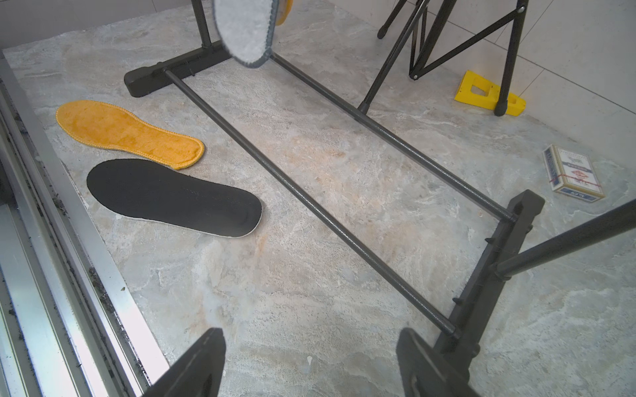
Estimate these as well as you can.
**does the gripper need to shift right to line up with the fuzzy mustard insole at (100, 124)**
No.

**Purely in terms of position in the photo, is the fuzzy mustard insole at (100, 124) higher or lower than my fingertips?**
Higher.

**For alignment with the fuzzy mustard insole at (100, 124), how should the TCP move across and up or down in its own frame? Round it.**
Left: 32 centimetres, up: 5 centimetres.

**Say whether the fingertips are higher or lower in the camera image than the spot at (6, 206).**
Lower.

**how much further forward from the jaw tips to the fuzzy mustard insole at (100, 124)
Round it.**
About 29 centimetres.

